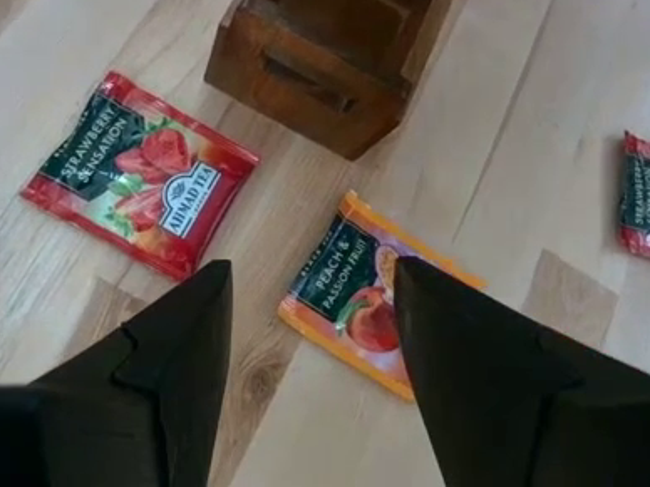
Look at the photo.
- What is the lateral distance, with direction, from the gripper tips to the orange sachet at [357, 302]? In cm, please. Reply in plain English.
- Probably 2.8 cm to the right.
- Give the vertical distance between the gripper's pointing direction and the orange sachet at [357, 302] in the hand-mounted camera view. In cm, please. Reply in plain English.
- Should be 6.8 cm down.
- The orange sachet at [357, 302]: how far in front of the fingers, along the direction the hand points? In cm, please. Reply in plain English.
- About 10.4 cm along the axis.
